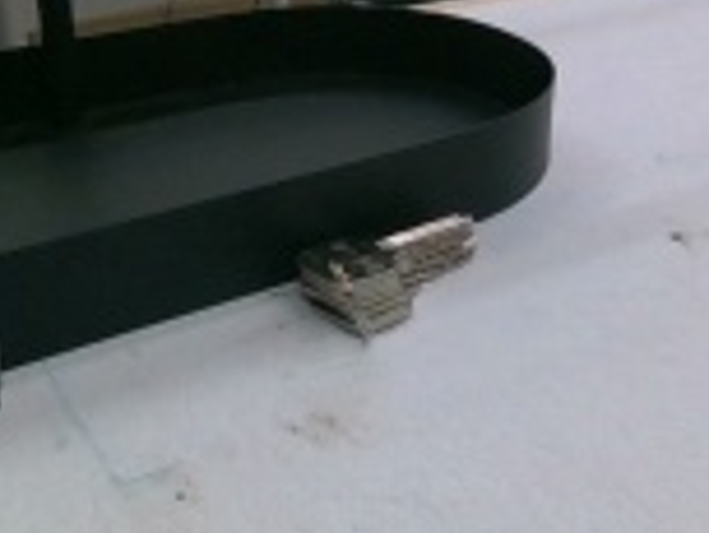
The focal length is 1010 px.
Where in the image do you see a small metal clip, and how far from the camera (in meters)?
[386, 271], 0.254 meters

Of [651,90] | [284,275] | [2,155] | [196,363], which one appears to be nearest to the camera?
[196,363]

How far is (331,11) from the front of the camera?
0.406 m

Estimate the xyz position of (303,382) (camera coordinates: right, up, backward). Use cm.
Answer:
(-1.1, -2.5, -23.0)

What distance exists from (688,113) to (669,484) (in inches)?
8.46

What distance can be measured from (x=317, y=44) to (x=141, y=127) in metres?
0.085

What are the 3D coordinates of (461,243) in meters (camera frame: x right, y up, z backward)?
(0.029, 0.007, -0.276)

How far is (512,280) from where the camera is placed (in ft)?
0.881

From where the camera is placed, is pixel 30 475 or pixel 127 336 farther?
pixel 127 336

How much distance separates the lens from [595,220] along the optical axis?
0.299m

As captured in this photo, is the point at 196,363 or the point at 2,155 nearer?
the point at 196,363

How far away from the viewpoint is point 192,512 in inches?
7.67

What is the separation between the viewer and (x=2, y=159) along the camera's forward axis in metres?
0.343

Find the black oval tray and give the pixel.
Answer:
[155, 206]

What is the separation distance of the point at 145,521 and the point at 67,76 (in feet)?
0.704

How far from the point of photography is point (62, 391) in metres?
0.228

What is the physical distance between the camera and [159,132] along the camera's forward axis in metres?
0.364

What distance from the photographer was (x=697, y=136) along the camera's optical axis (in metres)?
0.354

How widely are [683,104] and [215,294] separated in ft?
0.709
